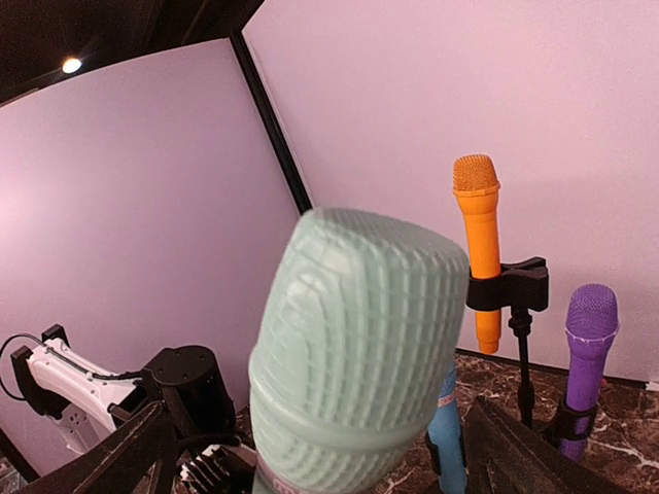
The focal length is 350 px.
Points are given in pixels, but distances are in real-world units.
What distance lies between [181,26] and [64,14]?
3.703ft

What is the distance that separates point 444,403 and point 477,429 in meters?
0.249

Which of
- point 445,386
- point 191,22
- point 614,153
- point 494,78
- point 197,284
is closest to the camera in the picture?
point 445,386

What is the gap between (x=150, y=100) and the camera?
2.461 ft

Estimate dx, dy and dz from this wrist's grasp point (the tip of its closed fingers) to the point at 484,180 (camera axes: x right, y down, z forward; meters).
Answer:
(0.155, -0.115, 0.211)

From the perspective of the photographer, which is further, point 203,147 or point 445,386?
point 203,147

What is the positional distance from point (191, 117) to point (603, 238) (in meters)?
0.909

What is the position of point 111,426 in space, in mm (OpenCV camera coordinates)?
(-219, 188, 293)

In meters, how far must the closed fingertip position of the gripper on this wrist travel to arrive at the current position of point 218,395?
0.202

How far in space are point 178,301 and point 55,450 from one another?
517mm

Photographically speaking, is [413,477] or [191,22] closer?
[413,477]

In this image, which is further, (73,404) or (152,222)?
(152,222)

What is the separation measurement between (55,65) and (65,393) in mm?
3429

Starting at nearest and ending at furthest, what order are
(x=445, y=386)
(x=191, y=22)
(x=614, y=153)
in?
(x=445, y=386) → (x=614, y=153) → (x=191, y=22)

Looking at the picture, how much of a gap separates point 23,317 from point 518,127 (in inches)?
40.17

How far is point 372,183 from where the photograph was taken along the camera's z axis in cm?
76.1

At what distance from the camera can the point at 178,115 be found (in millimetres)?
794

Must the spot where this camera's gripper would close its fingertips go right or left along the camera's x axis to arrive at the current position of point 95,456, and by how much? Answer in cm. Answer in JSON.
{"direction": "left", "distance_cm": 5.1}

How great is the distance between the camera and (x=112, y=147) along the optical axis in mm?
702

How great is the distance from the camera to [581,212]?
42.7cm

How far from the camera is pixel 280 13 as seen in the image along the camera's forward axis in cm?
71.8

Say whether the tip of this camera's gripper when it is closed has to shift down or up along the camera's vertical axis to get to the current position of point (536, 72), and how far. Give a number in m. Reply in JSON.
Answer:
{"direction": "up", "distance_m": 0.299}

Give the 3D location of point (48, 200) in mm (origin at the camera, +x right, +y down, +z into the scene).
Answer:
(-601, -105, 618)

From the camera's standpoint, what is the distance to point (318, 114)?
79.1cm

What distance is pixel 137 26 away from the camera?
2526 mm

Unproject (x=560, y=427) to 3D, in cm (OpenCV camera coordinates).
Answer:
(23.6, 17.7, 25.8)

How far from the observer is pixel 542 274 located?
0.314 metres
